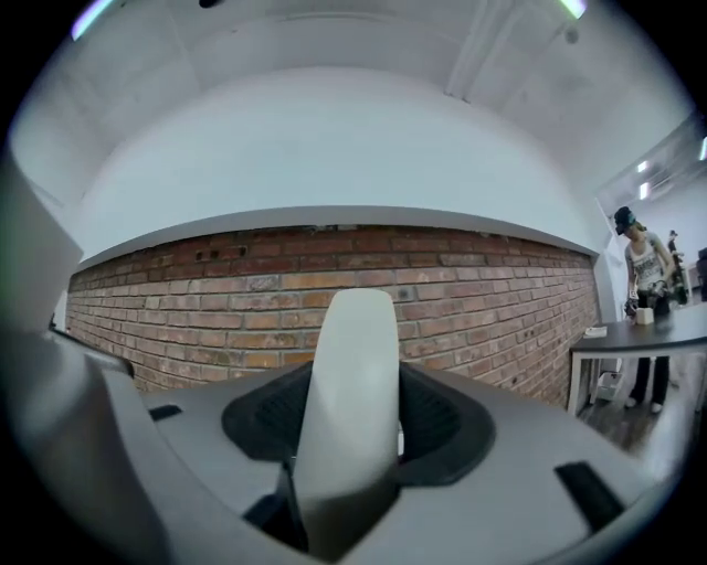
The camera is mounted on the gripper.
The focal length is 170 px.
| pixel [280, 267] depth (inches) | 20 |
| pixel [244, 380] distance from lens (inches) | 2 |
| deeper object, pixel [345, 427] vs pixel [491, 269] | pixel [491, 269] |
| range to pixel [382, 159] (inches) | 19 |
